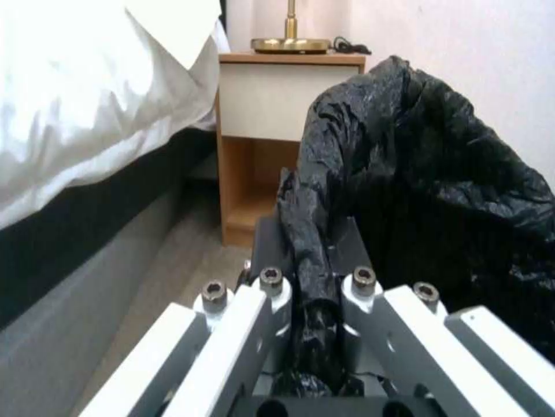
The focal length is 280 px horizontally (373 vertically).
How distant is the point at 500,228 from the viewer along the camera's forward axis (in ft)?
0.571

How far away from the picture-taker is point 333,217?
13.3 centimetres

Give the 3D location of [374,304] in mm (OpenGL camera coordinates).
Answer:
(29, -22, -87)

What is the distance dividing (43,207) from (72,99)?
112 mm

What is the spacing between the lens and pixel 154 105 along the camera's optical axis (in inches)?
20.91

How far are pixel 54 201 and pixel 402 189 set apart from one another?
0.465 metres

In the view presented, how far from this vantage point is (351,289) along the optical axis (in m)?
0.097

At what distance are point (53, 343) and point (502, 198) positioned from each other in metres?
0.577

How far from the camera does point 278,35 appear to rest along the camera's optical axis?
3.215 ft

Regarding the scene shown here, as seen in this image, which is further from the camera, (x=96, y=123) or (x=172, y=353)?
(x=96, y=123)

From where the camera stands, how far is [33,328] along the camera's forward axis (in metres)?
0.402

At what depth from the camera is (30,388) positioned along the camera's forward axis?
0.399m

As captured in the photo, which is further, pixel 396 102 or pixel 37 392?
pixel 37 392

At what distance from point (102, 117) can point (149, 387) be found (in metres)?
0.444

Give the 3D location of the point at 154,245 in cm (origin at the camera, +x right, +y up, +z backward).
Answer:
(-36.3, -7.6, -81.6)

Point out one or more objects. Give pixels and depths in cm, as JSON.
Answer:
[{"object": "crinkly black bag", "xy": [440, 173], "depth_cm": 18.1}]

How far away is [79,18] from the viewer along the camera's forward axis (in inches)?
15.43

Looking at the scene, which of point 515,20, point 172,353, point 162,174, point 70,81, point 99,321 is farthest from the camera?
point 515,20
